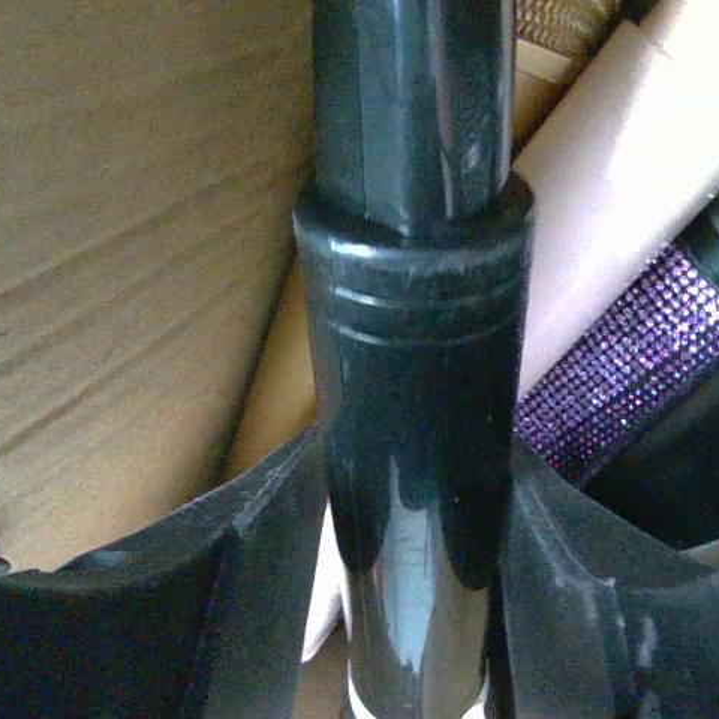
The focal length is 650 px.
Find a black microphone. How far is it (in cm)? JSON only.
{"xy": [415, 345], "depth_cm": 8.4}
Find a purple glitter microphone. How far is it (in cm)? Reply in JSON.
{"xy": [628, 367], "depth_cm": 14.2}
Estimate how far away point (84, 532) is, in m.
0.150
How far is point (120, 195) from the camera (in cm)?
9.8
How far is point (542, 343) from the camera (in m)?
0.133
